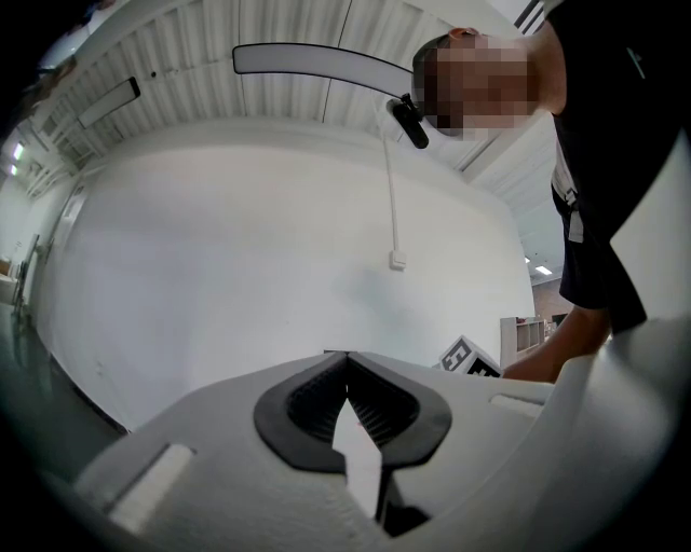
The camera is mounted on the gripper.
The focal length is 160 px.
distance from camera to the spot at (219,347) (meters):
0.61
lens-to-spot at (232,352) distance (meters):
0.62
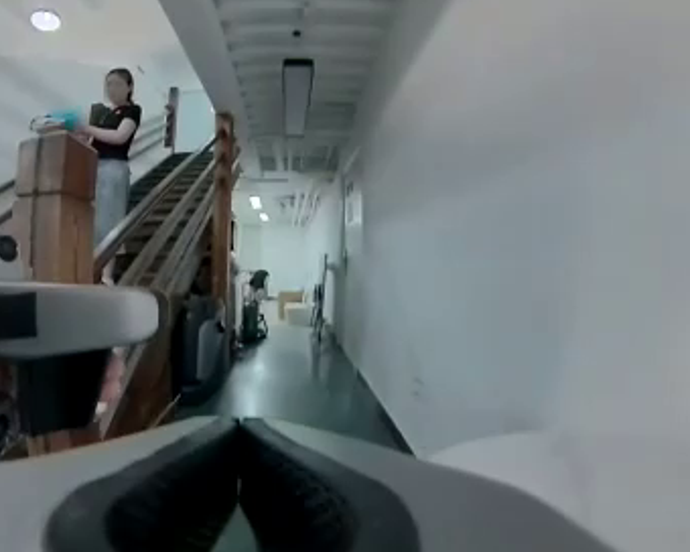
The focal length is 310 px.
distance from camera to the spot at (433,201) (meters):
1.67
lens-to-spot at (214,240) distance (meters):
2.81
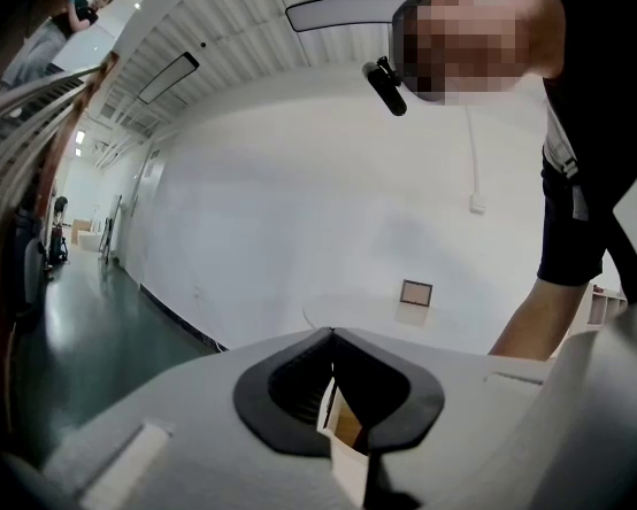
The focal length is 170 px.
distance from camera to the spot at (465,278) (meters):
0.77
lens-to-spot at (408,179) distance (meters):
0.90
